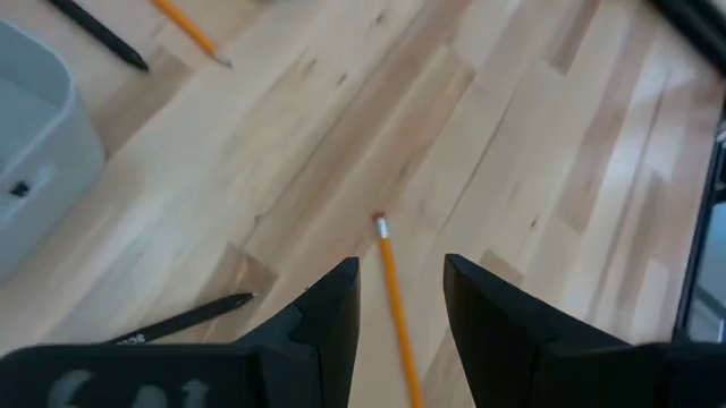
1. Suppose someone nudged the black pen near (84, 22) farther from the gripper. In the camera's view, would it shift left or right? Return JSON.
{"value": "left"}
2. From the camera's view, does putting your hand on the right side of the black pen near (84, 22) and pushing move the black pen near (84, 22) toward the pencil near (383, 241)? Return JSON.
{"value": "no"}
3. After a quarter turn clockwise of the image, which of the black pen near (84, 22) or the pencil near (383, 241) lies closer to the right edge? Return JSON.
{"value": "the black pen"}
